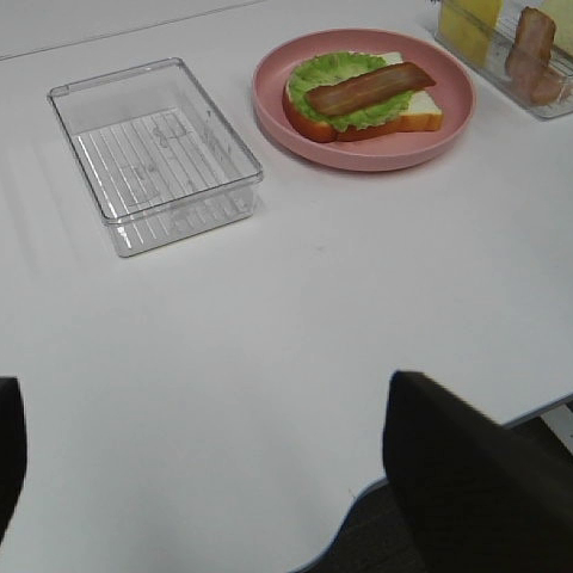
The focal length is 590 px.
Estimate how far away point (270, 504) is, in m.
0.345
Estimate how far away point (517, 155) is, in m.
0.541
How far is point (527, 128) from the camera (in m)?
0.566
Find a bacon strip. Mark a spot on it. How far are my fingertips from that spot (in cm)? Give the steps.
Where the fingertips would meet: at (202, 415), depth ~ 12.1 cm
Bacon strip: at (370, 88), depth ~ 55.7 cm
Ahead = object depth - fingertip depth = 55.7 - 12.1 = 43.6 cm
Right of the fingertips ~ 15.8 cm
Down from the fingertips ~ -19.3 cm
Distance = sqrt(ahead**2 + right**2 + down**2) = sqrt(43.6**2 + 15.8**2 + (-19.3)**2) = 50.2 cm
